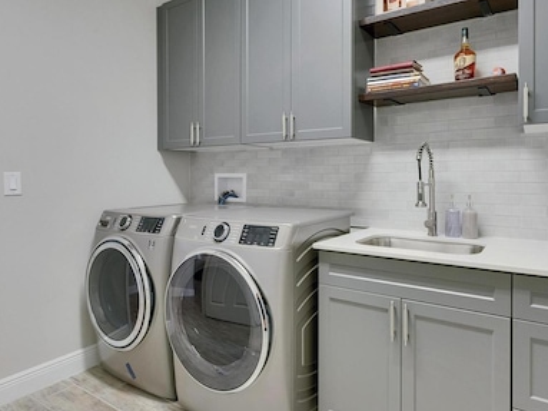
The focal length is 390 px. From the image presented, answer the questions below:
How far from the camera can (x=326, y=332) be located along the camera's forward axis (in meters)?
1.72

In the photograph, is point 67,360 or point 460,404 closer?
point 460,404

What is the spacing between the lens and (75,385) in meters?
2.37

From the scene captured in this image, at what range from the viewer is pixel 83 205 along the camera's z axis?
2471mm

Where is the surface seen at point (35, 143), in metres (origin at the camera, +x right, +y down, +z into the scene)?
(-1.31, -0.35, 2.22)

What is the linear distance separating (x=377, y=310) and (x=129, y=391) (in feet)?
4.98

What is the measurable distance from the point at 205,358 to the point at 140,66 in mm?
1963

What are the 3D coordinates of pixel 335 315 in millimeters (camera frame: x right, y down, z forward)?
(270, 462, 1694)

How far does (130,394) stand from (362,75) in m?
2.13

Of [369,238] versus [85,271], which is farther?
[85,271]

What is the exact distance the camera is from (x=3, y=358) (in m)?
2.19

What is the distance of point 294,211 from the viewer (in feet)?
7.31

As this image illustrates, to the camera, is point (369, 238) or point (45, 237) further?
point (45, 237)

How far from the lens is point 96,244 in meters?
2.42

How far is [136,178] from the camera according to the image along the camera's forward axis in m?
2.76

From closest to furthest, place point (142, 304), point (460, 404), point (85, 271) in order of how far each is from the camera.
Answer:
1. point (460, 404)
2. point (142, 304)
3. point (85, 271)

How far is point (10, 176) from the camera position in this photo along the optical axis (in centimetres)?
213

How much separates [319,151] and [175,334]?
4.28 ft

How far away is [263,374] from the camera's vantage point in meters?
1.71

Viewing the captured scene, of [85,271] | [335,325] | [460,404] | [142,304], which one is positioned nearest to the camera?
[460,404]

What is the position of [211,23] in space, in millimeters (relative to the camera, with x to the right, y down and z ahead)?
(-400, -1179, 2432)

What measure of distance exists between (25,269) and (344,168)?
1.85 metres

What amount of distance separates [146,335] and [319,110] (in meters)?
1.49
